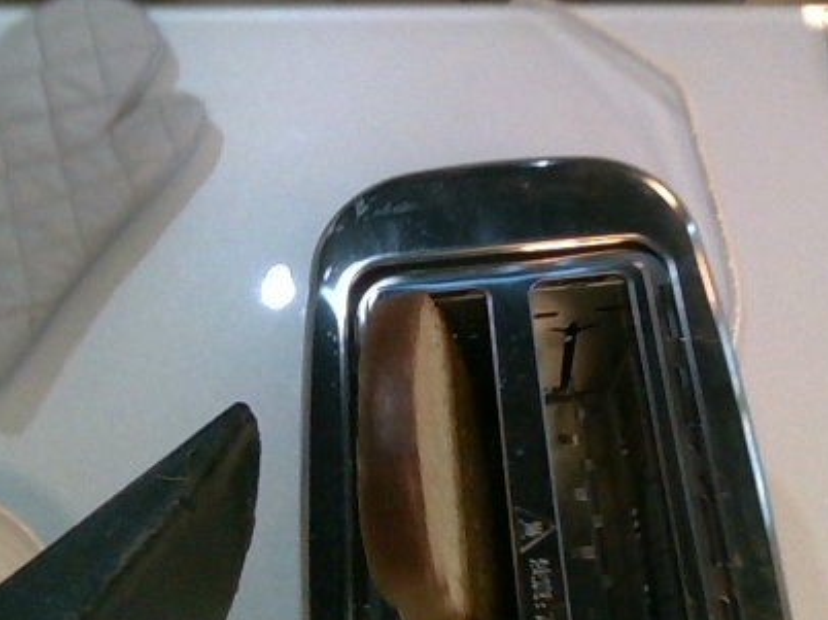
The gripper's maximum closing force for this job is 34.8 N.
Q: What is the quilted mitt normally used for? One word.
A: Protection
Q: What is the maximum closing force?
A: The maximum closing force is 34.8 N.
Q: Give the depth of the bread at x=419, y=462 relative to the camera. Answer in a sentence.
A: The range from the camera to the bread at x=419, y=462 is 210 mm.
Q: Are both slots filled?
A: No, one of the slots is empty.
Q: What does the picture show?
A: A shiny toaster with a slice of bread in its left slot sits on a white surface, with a quilted oven mitt nearby and a dark gripper finger at the lower left.
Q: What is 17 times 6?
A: 17 times 6 is 102.
